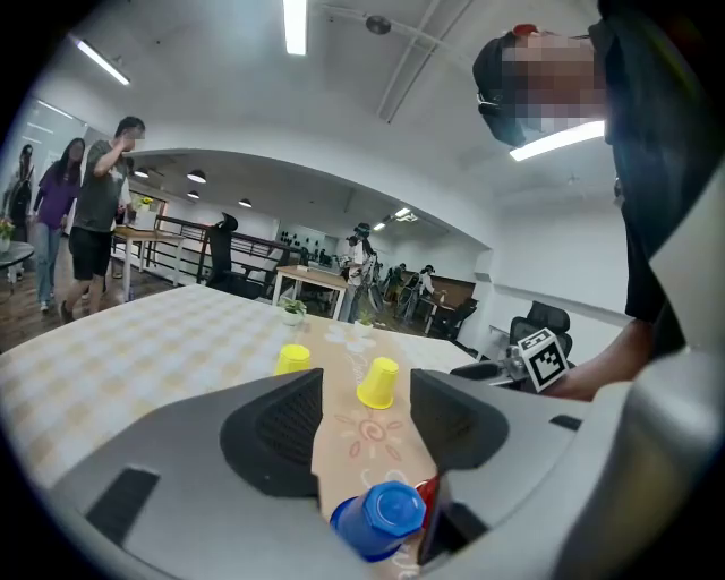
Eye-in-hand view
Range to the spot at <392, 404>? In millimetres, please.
Its depth is about 293 mm.
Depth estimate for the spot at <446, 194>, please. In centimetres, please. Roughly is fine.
Looks like 253 cm.
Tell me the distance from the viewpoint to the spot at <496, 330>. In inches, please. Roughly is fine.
The depth is 90 in.
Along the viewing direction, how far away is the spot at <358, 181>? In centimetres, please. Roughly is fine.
Looks like 219 cm.
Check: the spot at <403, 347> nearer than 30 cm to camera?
No
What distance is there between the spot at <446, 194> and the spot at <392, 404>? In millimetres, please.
About 3185 mm apart.
